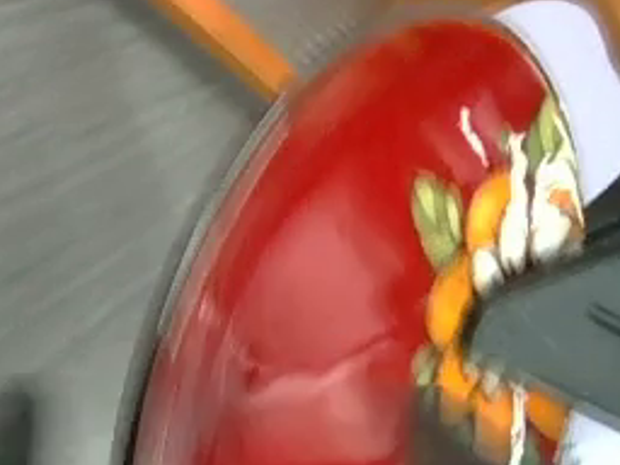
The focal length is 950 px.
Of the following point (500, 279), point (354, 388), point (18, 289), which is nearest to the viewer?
point (354, 388)

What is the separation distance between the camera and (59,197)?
317 millimetres

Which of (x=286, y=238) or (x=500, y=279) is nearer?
(x=286, y=238)

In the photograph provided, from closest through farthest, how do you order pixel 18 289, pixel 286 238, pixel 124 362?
pixel 286 238, pixel 18 289, pixel 124 362

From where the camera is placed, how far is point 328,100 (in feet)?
0.532

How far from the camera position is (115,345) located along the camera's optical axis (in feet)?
1.077

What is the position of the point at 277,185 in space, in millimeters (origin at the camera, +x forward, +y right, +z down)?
(154, -5, -7)

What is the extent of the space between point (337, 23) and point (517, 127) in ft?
0.987

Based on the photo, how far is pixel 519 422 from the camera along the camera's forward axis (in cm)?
24.3

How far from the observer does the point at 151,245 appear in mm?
355

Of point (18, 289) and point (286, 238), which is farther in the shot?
point (18, 289)

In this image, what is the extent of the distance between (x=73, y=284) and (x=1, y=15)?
0.299ft

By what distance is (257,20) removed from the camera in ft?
1.431

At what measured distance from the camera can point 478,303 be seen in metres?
0.223

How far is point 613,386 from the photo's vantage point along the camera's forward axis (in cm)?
24.4

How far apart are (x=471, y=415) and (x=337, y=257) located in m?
0.071

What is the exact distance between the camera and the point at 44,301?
0.303 m

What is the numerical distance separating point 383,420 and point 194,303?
0.082 m

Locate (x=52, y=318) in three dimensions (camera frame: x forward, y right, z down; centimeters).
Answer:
(30.4, -8.4, 2.8)

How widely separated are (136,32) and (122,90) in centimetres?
2.8

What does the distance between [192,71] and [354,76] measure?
0.241 metres

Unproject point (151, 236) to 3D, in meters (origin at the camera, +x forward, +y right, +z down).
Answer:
(0.356, -0.060, 0.002)
